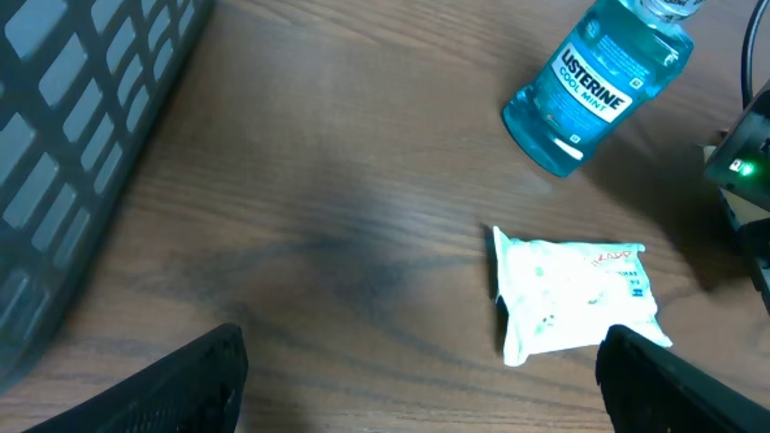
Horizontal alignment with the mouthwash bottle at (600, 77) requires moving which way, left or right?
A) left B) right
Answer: B)
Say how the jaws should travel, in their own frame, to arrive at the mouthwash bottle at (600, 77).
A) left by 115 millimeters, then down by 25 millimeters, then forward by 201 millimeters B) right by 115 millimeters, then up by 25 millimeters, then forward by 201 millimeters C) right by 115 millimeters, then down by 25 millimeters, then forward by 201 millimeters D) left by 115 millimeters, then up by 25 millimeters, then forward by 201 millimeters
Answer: B)
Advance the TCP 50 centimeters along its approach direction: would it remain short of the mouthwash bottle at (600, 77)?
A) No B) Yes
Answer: A)
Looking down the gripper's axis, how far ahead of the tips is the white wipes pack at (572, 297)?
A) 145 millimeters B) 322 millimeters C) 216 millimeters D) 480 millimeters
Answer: A)
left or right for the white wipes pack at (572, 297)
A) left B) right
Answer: B)
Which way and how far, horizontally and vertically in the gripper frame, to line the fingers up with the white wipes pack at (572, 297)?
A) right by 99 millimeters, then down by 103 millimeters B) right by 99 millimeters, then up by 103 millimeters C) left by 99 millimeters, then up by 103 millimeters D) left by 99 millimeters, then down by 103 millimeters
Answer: A)
